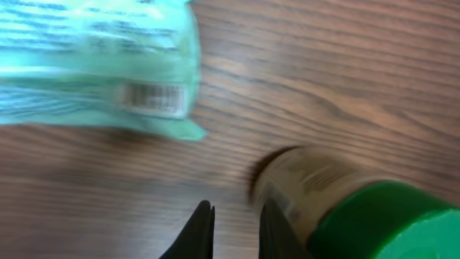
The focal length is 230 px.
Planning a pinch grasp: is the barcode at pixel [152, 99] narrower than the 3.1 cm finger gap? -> Yes.
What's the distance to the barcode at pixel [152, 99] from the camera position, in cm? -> 12.3 cm.
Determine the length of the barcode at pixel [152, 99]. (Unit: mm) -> 31 mm.
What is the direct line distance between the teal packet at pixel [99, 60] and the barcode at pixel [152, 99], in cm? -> 3.1 cm.
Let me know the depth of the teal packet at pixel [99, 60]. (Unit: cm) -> 11.4 cm.
